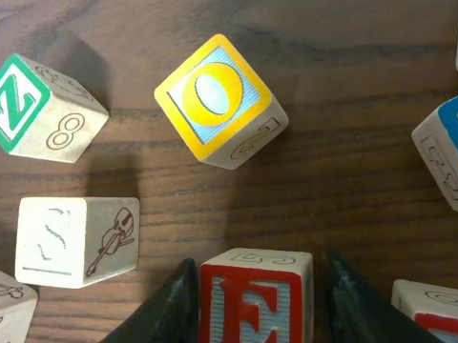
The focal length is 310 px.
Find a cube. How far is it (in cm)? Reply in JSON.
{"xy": [77, 232], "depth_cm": 10.2}
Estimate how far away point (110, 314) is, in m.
0.131
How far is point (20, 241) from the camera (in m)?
0.109
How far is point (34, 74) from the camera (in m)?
0.116
